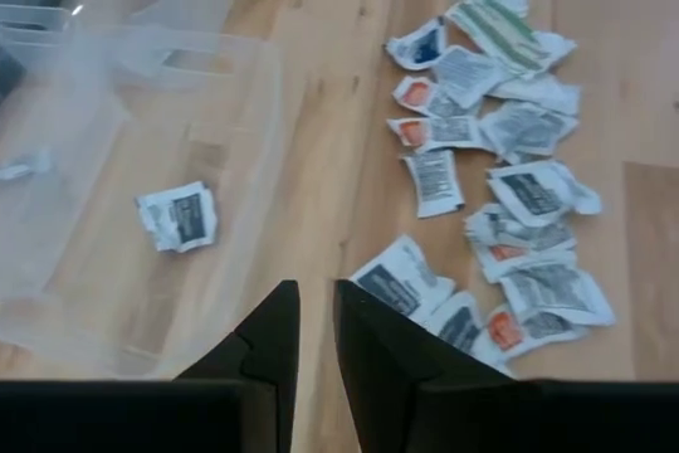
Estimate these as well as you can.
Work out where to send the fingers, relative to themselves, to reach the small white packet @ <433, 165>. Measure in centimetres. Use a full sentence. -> Measured from the fingertips in the gripper frame, the small white packet @ <433, 165> lies 9.1 centimetres right, 0.3 centimetres up and 17.5 centimetres forward.
